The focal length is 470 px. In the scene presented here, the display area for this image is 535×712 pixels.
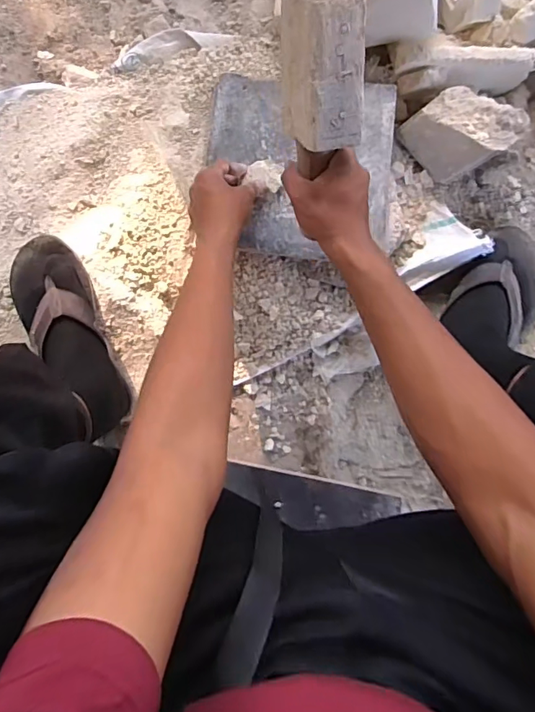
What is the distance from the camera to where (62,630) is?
249mm

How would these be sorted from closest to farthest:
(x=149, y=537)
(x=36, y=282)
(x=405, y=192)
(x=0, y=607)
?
(x=0, y=607) < (x=149, y=537) < (x=36, y=282) < (x=405, y=192)

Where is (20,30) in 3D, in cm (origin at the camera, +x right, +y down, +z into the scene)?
(-39.2, -51.8, 59.0)

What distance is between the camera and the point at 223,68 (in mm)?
595

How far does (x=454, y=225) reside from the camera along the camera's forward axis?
2.290 ft

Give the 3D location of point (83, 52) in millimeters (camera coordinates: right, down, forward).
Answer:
(-287, -478, 610)

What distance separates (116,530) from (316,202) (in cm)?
33.7

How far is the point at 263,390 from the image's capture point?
0.713 meters

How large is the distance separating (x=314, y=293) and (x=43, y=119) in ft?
1.564

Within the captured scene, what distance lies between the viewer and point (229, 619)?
1.251 ft

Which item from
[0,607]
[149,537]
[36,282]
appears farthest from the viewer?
[36,282]

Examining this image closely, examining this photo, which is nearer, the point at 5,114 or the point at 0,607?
the point at 0,607

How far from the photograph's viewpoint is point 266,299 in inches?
25.65

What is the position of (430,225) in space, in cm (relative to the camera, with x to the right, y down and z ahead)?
(22.6, -19.9, 70.2)

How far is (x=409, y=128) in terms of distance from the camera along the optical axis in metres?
0.647

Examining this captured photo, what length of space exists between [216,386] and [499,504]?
205mm

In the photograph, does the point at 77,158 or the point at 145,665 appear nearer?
the point at 145,665

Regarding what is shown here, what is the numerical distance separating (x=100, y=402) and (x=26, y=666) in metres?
0.366

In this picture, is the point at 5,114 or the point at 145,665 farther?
the point at 5,114

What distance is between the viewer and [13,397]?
33.1 cm

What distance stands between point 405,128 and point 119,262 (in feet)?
1.456

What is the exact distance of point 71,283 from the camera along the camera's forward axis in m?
0.562

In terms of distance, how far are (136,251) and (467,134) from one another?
1.509ft
